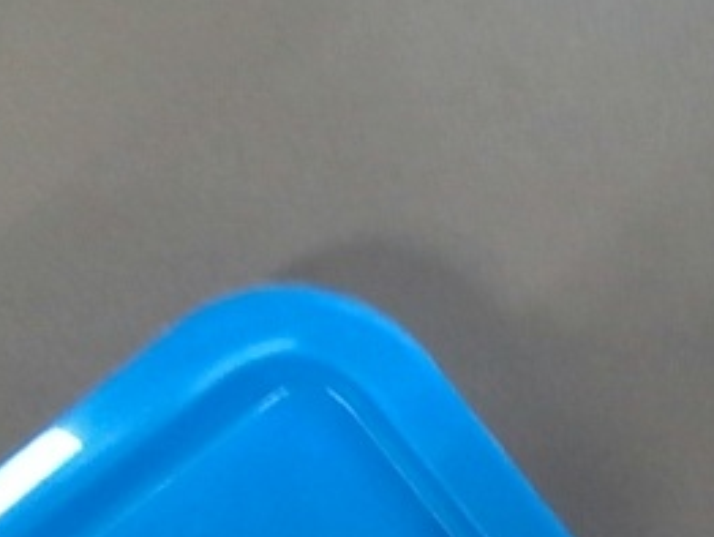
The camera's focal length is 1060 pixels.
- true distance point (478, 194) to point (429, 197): 1.1 cm
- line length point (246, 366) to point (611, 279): 8.5 cm
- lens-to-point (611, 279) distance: 23.6 cm
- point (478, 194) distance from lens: 23.9 cm
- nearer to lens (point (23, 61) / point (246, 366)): point (246, 366)
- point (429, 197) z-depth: 24.0 cm
